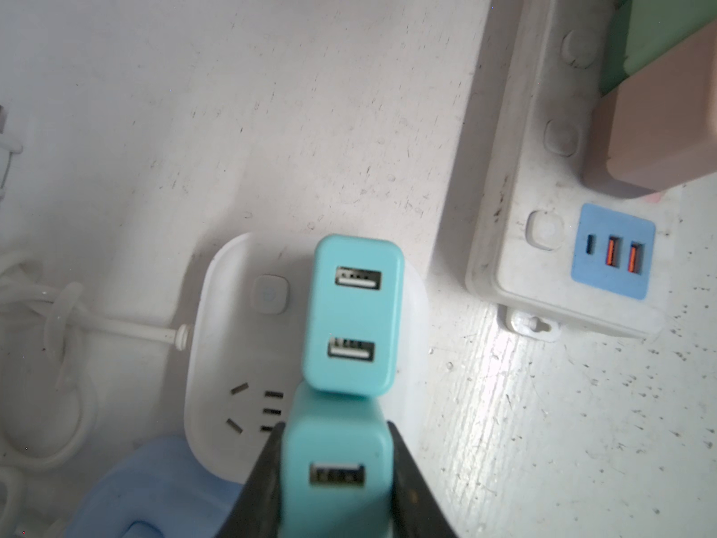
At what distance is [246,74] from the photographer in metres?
0.162

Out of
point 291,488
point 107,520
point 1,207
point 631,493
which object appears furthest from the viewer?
point 631,493

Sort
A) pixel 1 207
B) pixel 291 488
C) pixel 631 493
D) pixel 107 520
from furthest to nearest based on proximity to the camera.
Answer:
pixel 631 493, pixel 1 207, pixel 107 520, pixel 291 488

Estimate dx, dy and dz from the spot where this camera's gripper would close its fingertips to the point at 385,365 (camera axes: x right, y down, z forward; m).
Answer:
(0.016, -0.024, -0.008)

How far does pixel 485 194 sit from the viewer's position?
0.163m

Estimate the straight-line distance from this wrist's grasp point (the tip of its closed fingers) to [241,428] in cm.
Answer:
7.1

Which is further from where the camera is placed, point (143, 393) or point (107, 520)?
point (143, 393)

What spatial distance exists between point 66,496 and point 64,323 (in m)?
0.077

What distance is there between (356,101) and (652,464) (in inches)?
9.20

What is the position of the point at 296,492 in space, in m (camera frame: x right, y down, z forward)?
(-0.014, 0.047, 0.068)

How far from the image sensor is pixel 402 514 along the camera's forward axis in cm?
6.9

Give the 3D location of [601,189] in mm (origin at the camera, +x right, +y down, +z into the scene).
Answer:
(105, -33, 141)

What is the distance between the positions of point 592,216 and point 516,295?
4.9 cm

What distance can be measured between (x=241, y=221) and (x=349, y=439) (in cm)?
12.1

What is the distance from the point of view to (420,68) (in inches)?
6.81

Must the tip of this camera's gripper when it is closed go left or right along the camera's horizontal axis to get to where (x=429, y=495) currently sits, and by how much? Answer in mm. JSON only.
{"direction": "right", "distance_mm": 24}

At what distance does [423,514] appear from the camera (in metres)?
0.063

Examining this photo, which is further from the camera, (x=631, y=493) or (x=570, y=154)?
(x=631, y=493)

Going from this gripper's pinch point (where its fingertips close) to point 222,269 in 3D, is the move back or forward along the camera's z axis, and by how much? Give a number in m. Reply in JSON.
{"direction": "forward", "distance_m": 0.053}

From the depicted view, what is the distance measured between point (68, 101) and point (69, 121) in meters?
0.011

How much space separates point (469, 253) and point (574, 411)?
9.2 cm

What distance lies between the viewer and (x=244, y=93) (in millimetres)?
161

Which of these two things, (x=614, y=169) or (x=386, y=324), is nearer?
(x=386, y=324)

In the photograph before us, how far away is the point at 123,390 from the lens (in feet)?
0.468

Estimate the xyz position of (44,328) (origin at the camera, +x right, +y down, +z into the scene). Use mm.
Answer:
(-160, 29, 141)

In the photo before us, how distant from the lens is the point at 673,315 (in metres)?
0.177

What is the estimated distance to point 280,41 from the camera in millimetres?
166
